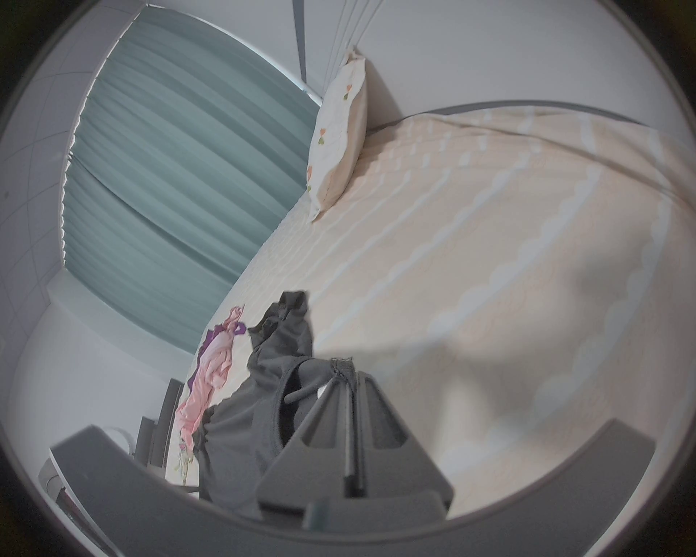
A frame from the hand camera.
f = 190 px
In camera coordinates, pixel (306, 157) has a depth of 122 cm.
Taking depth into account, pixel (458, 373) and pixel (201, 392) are 66 cm apart.
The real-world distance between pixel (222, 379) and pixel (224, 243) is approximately 139 cm.
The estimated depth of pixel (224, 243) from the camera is 144 cm.
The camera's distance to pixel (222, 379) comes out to 40 cm.
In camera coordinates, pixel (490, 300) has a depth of 11 cm.
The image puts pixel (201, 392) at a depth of 42 cm.
